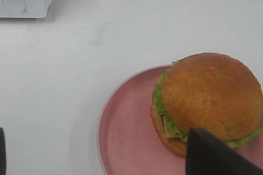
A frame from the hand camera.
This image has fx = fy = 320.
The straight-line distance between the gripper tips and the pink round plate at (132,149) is 0.263 meters.
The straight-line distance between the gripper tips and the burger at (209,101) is 0.213 meters.
